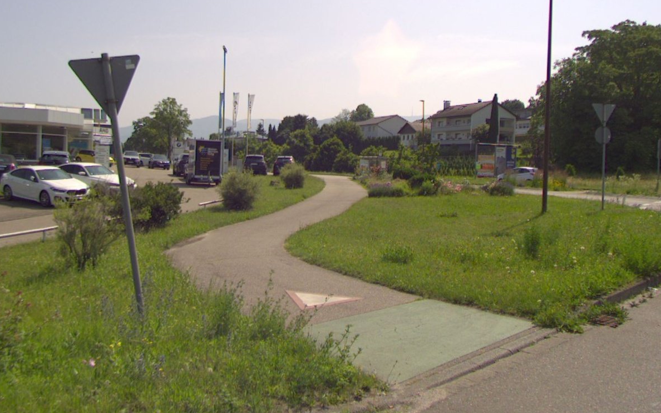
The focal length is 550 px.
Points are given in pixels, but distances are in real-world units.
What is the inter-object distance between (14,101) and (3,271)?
50.3 metres

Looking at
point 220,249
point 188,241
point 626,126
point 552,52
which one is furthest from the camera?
point 626,126

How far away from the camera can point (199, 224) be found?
594 inches

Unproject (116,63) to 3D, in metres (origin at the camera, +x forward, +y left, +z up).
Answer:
(4.43, 1.80, 1.16)

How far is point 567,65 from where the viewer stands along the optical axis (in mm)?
81977

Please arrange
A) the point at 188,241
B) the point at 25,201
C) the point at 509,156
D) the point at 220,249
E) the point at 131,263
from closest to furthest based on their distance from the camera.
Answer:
the point at 131,263 → the point at 220,249 → the point at 188,241 → the point at 25,201 → the point at 509,156

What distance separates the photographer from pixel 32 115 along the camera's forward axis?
141 feet

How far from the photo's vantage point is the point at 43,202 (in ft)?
66.4

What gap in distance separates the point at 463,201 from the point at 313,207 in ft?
20.1

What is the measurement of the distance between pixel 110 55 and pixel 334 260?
5.81 m

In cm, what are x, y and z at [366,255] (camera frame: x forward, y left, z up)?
(946, -58, -79)

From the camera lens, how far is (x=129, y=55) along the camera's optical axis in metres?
4.49

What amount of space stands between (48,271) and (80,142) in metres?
48.8

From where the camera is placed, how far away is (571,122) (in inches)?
3137

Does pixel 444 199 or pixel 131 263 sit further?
pixel 444 199

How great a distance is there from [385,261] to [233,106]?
164 feet

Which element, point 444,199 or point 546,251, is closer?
point 546,251

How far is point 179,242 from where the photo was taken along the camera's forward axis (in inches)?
493

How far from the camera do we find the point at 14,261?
1057 centimetres

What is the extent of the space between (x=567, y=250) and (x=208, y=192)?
65.6 ft

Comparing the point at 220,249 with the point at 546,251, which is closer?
the point at 546,251

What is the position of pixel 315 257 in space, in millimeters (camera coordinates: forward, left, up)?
(9906, 290, -864)

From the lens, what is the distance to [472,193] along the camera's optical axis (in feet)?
84.7
